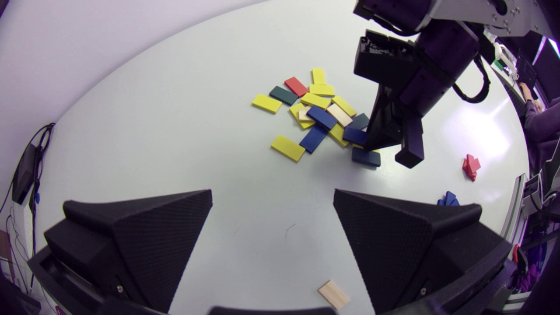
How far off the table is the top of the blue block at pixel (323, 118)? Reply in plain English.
The top of the blue block at pixel (323, 118) is 0.6in above the table.
